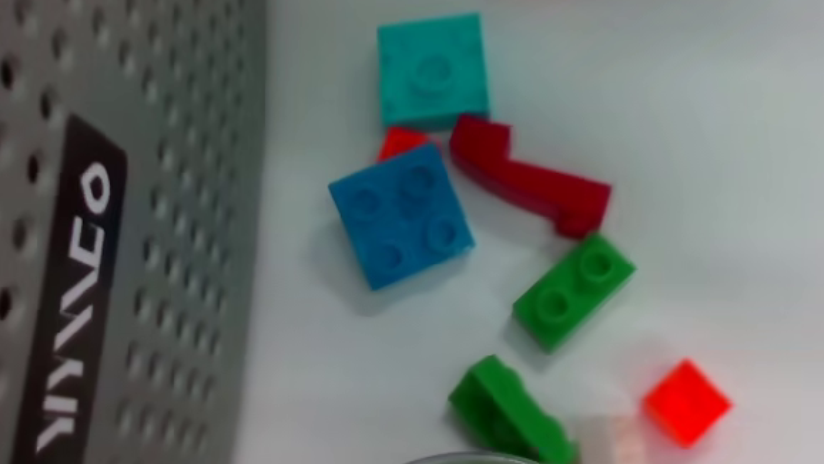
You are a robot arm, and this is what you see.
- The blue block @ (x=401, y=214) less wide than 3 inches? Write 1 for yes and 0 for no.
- 1
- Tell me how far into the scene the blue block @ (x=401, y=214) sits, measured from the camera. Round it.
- Approx. 9 inches
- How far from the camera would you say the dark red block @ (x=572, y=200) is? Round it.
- Approx. 9 inches
